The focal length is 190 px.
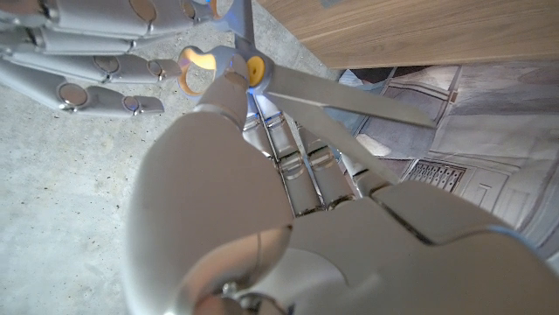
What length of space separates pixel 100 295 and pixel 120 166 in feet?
1.47

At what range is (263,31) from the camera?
63.9 centimetres

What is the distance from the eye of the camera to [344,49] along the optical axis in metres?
0.61

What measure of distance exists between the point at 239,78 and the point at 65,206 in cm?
76.1

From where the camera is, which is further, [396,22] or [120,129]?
[120,129]

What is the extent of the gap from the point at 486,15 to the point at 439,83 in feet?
0.52

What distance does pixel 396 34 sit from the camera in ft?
1.46

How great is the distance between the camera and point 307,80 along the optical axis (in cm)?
13.7

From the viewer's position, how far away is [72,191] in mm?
554

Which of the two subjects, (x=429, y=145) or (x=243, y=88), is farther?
(x=429, y=145)

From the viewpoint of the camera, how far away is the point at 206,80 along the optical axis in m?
0.61

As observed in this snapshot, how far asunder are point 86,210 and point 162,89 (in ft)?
1.33

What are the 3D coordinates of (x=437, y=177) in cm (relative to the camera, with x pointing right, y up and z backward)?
(34.8, -2.9, -41.7)

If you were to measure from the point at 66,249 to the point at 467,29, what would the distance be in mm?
1118

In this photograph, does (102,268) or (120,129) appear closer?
(120,129)

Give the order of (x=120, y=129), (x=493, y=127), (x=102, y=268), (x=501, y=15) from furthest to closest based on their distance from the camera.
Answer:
1. (x=102, y=268)
2. (x=120, y=129)
3. (x=493, y=127)
4. (x=501, y=15)

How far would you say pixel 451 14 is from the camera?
34.2cm

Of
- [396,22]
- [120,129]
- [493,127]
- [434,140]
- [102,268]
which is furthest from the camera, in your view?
[102,268]

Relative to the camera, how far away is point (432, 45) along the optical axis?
1.393ft

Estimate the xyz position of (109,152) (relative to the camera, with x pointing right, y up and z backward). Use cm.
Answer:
(-48.1, 2.6, -56.4)

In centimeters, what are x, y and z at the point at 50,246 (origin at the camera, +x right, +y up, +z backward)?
(-66.4, -22.7, -57.3)

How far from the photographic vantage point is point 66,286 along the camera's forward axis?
62.5 centimetres

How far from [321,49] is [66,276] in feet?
3.53
